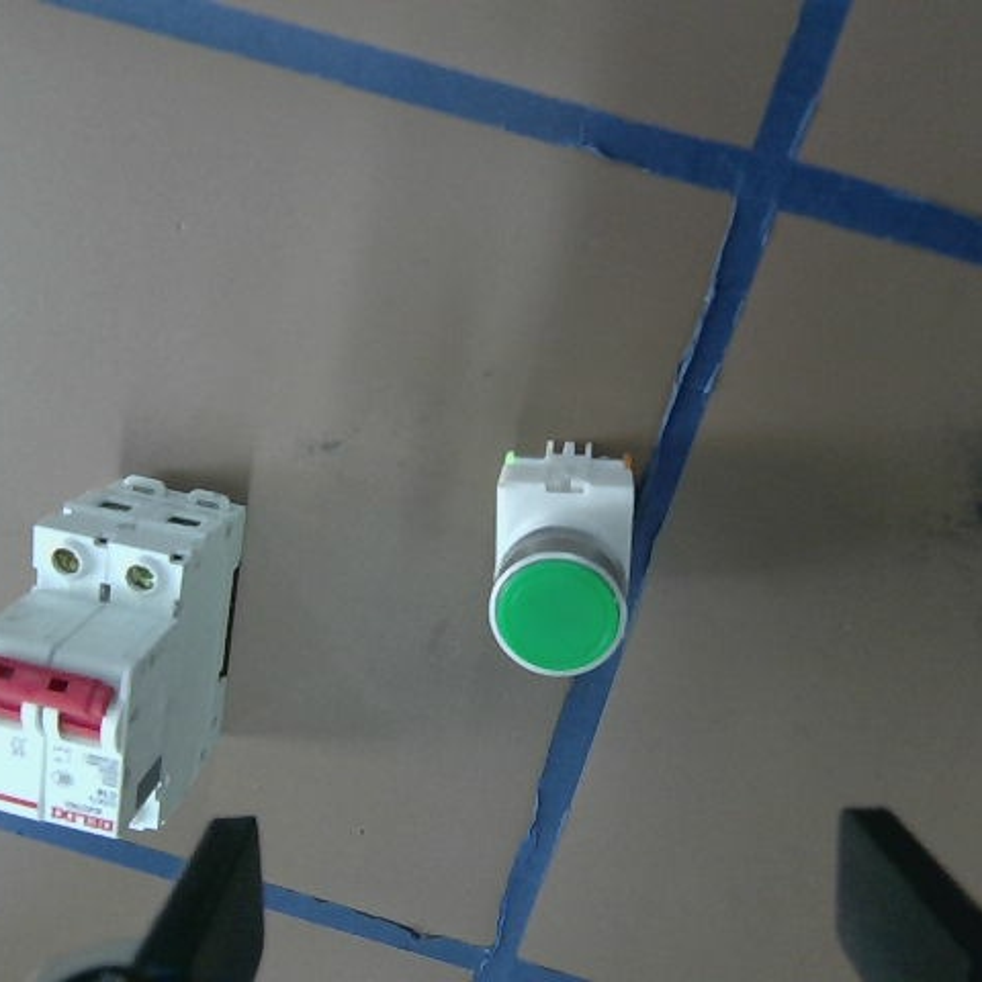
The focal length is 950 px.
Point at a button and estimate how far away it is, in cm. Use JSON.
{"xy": [563, 577], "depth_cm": 18.4}
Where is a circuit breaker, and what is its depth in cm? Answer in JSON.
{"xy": [101, 655], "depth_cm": 19.9}
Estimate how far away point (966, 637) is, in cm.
24.1
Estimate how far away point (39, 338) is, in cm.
24.6
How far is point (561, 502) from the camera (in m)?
0.204
